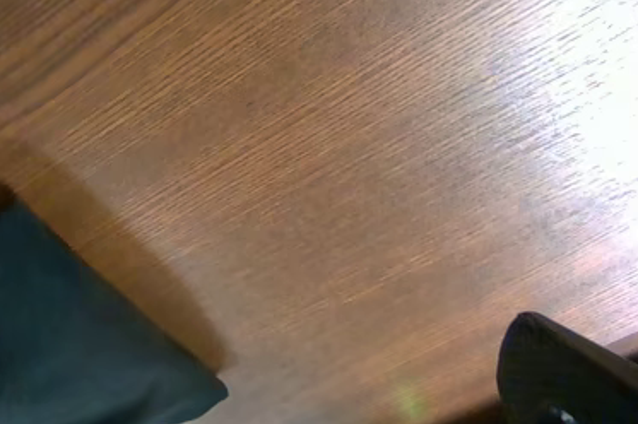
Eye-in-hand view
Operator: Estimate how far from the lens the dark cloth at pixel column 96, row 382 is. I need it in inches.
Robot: The depth is 12.4 in.
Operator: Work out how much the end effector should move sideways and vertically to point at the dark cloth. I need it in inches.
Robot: Correction is 3.3 in to the left and 7.4 in down.
